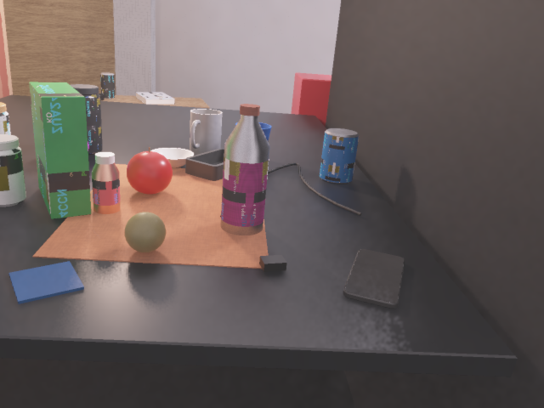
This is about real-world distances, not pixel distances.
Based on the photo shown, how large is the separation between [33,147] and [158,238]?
0.655 m

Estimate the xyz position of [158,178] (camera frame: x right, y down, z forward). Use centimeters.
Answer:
(-20.4, -4.5, 84.5)

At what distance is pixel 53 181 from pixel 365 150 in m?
0.835

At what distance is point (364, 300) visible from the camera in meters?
0.592

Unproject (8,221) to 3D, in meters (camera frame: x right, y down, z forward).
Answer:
(-0.408, 0.027, 0.720)

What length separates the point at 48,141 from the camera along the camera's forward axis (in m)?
0.695

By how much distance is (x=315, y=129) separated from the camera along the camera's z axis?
1.592 metres

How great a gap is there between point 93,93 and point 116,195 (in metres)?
0.391

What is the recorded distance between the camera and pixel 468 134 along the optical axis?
74.1cm

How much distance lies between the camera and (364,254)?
2.305 feet

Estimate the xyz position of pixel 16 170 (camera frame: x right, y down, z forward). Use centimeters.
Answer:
(-41.9, -5.5, 76.2)

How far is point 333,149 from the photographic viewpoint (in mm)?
1015

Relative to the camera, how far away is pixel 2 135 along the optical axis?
0.770 meters

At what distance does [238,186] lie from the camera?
0.716 m

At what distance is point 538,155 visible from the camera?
1.879 feet
